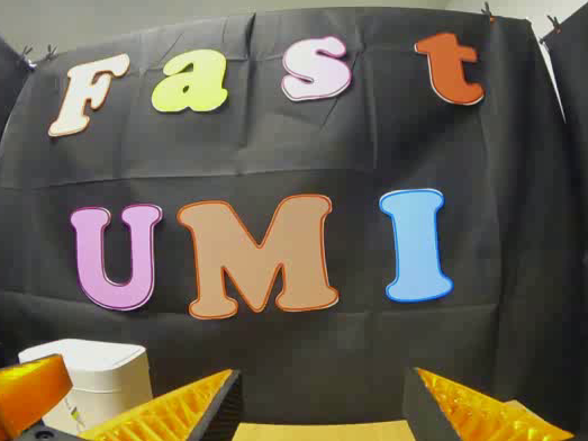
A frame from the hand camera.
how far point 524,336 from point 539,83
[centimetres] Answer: around 60.7cm
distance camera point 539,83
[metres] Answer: around 0.634m
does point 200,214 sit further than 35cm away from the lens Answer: yes
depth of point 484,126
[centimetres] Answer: around 63.9cm
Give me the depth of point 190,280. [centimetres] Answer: around 63.8cm
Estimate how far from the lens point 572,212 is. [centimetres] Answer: around 59.1cm
